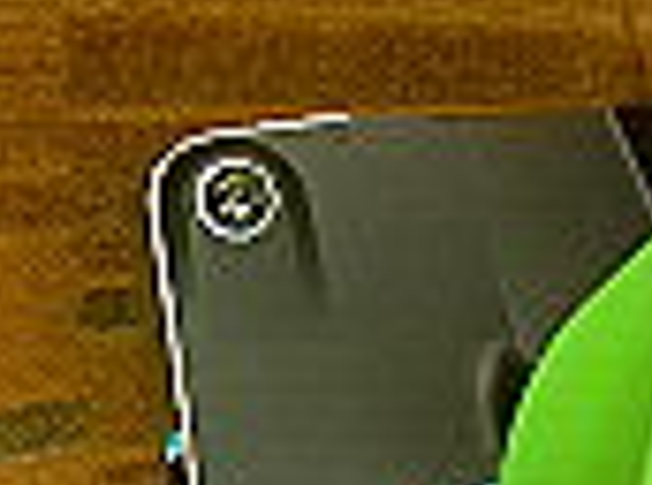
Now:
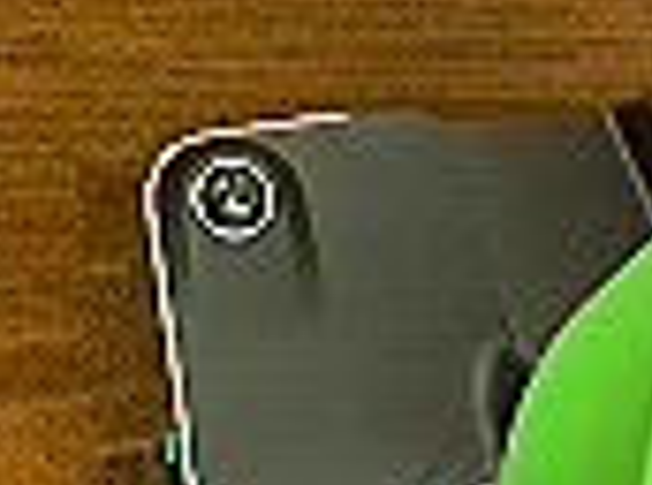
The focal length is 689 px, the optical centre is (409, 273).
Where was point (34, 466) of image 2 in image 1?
[18, 293]
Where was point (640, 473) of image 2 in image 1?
on the gripper
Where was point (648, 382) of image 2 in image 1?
on the gripper
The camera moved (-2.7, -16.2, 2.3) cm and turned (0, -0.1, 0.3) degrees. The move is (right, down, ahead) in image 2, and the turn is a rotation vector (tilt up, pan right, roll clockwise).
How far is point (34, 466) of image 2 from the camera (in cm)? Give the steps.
Same point in image 1: (18, 293)
Lens distortion: small
With the camera's turn undone = (18, 293) rotated by (0, 0.1, -0.3) degrees = (20, 295)
Parallax in y = 295 - 466 = -171 px
Pixels from centre = 295 - 273 = 22 px
Depth = (focal length * move down - pixels from centre * move ahead) / parallax = (689 * (-16.2) - 22 * 2.3) / (-171) = (-11161.8 - 50.6) / (-171) = -11212.4 / (-171) = 65.6 cm
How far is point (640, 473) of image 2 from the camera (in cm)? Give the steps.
Same point in image 1: it moves with the camera, so can't triangulate
Depth ≈ 10.2 cm
